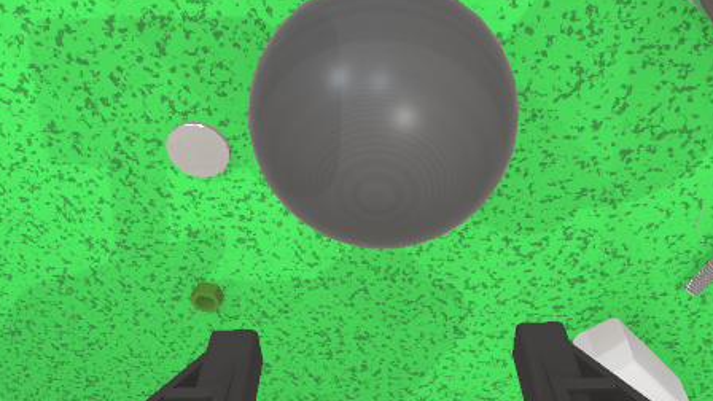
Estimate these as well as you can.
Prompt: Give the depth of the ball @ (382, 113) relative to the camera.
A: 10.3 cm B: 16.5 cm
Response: A

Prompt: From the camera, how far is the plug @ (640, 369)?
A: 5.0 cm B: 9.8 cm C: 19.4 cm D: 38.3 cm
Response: C

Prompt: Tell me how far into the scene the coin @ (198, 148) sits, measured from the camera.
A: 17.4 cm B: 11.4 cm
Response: A

